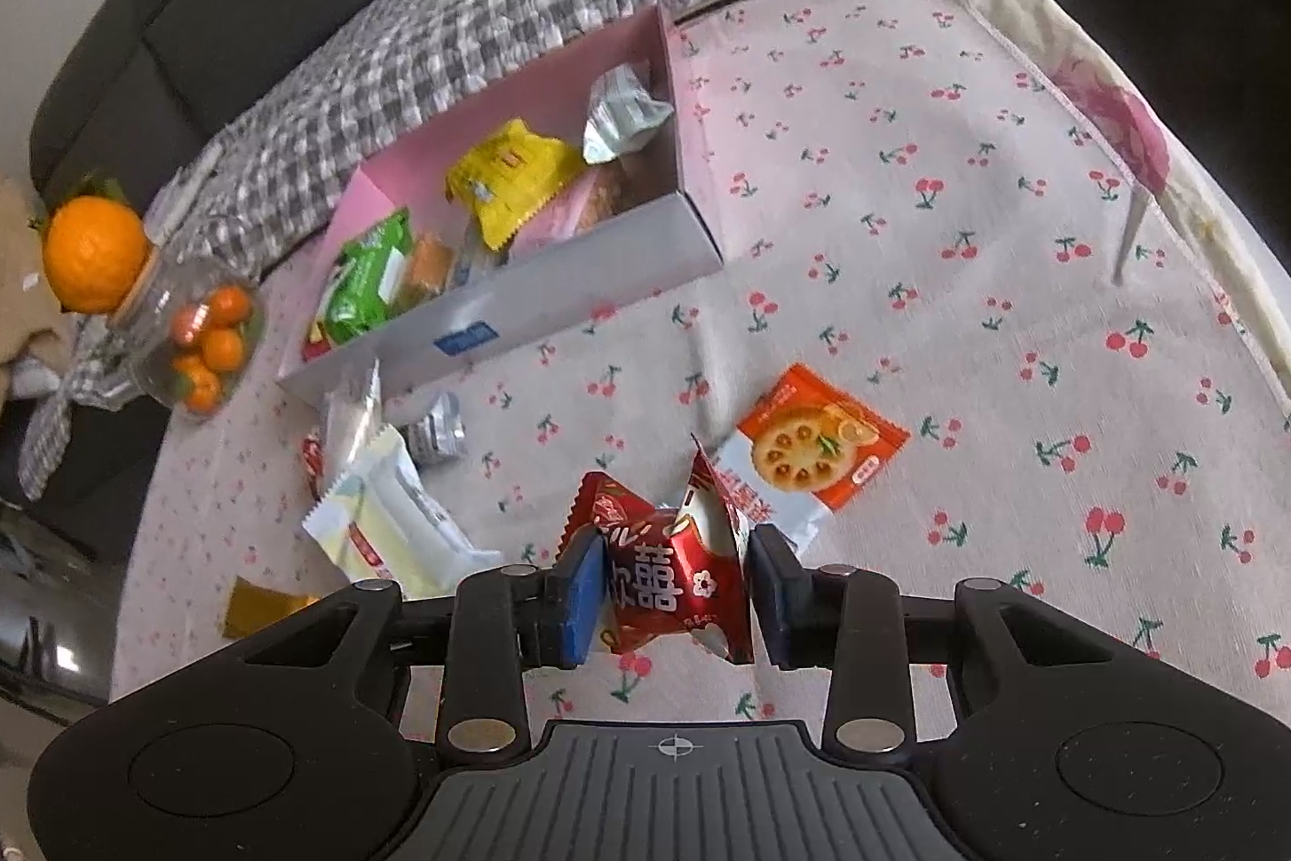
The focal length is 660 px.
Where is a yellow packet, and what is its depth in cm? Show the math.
Location: (516, 170)
Opposite edges: (472, 212), (550, 137)
Size in the image = √((550 - 472)² + (212 - 137)²) = 108 px
Physical size ≈ 5.3 cm
Distance from the camera = focal length × physical size / size in the image = 660 × 5.3 / 108 = 32.4 cm
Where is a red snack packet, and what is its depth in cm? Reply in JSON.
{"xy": [674, 563], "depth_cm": 11.6}
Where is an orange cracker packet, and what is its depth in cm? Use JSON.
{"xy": [807, 447], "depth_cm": 20.7}
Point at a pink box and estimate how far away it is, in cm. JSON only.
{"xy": [664, 242], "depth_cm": 26.2}
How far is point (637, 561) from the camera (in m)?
0.119
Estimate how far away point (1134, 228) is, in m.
0.198
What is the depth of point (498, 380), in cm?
30.0
